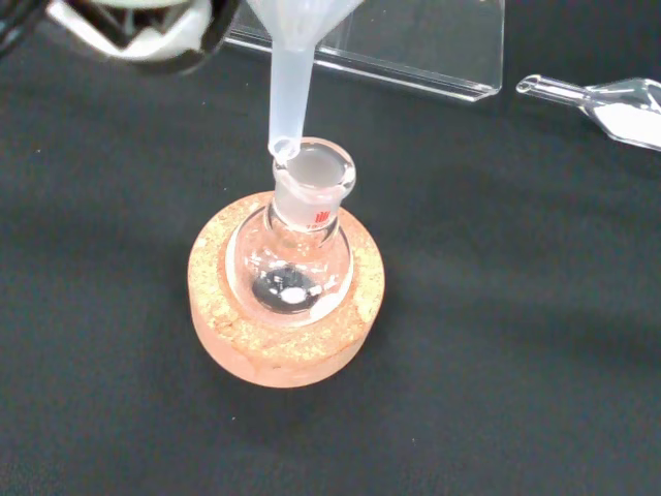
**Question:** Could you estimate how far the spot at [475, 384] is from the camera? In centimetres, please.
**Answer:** Approximately 27.1 centimetres.

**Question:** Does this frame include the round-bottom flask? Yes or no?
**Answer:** Yes.

